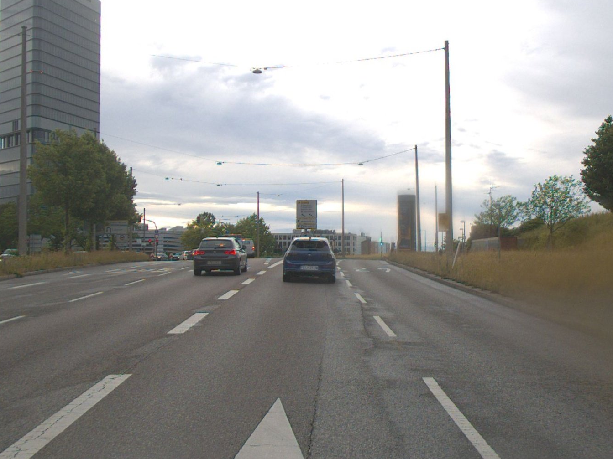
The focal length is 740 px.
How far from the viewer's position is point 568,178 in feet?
154

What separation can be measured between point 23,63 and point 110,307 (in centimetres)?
2791

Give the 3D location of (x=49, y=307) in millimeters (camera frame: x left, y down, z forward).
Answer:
(5124, 1487, 15122)

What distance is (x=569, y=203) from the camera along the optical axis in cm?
4675

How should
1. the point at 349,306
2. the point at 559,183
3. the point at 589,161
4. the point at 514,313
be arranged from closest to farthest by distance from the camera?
the point at 514,313
the point at 349,306
the point at 589,161
the point at 559,183

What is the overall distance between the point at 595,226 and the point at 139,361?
252 ft

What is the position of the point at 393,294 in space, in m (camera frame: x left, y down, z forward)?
(-2.21, 1.56, 18.53)

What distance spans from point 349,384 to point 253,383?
0.94 meters

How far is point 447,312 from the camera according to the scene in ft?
46.3

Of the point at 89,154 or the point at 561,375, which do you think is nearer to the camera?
the point at 561,375

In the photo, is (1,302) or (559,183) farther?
(559,183)

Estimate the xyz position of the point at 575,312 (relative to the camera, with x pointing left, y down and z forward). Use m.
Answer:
(-4.86, 1.43, 13.06)

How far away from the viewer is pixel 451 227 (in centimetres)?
3792

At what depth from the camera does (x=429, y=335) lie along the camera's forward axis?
1059cm

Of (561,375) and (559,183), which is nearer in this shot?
(561,375)

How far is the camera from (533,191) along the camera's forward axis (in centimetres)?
4759

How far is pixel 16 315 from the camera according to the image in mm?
13779

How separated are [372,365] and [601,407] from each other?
2682 mm

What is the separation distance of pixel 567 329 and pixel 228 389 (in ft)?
21.3

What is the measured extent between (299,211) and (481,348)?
218 ft

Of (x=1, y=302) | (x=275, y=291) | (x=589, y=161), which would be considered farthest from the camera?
(x=589, y=161)

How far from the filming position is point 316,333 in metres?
11.0

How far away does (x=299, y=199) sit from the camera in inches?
2984
